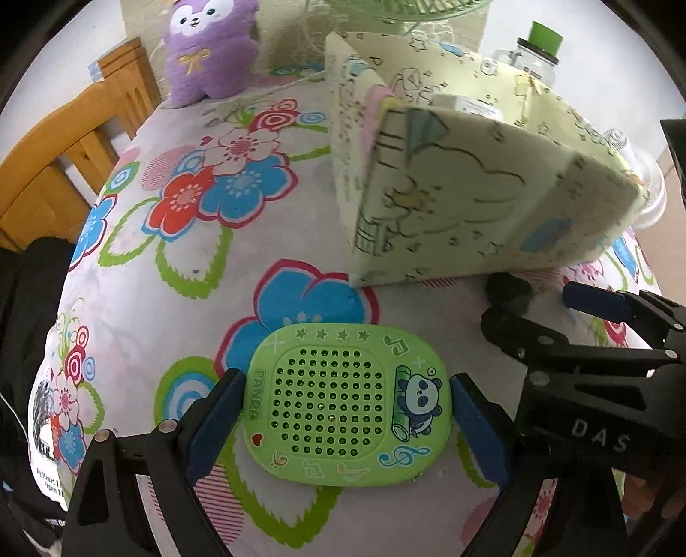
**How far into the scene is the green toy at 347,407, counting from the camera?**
4.0 inches or so.

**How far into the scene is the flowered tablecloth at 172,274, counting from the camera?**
5.3 inches or so.

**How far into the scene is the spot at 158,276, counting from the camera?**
5.3 inches or so.

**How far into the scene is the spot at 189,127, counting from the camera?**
8.1 inches or so.

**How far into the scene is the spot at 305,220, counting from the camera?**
6.0 inches or so.

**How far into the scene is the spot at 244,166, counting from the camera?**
6.9 inches or so.

